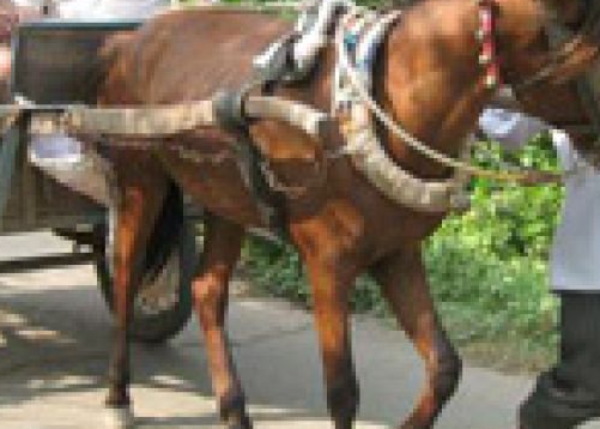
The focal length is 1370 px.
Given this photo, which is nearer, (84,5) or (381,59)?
(381,59)

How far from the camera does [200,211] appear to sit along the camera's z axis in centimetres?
545

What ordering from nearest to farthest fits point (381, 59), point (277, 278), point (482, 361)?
point (381, 59)
point (482, 361)
point (277, 278)

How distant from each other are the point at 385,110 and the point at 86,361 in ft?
8.31

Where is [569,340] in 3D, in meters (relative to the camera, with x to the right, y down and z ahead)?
(0.75, 0.35, 3.86)

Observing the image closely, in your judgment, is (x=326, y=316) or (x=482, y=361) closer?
(x=326, y=316)

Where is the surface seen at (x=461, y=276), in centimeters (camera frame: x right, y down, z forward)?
(81, 31, 694)

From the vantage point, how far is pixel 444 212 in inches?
148

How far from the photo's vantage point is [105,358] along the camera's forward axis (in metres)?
5.83

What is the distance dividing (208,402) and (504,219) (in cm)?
270

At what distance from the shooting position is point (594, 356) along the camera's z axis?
3807 millimetres

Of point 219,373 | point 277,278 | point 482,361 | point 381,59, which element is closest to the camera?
point 381,59

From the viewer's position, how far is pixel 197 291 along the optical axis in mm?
4858

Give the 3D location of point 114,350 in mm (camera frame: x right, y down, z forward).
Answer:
(-675, 493, 4997)

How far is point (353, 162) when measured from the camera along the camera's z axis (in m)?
3.71

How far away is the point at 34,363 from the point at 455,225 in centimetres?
281

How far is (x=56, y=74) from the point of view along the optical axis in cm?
487

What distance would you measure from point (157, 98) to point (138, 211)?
546mm

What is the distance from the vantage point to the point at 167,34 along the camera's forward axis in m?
4.78

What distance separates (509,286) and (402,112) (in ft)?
10.2

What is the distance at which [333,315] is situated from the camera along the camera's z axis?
3908 millimetres

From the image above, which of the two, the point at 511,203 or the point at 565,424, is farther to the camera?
the point at 511,203

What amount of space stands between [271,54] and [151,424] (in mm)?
1673
